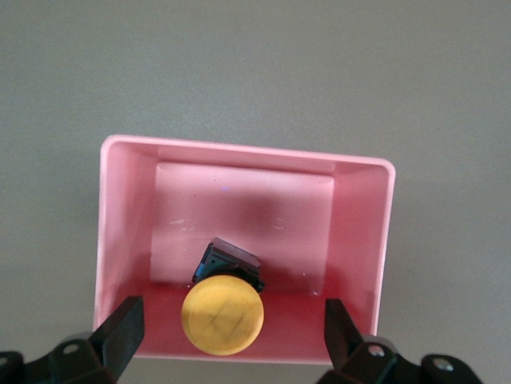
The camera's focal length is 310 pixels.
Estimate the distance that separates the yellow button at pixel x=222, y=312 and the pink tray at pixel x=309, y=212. 10.7 centimetres
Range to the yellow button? 14.2 centimetres
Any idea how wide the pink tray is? 14.2 centimetres
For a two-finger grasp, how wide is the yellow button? 3.8 centimetres
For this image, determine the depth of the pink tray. 22.5 centimetres
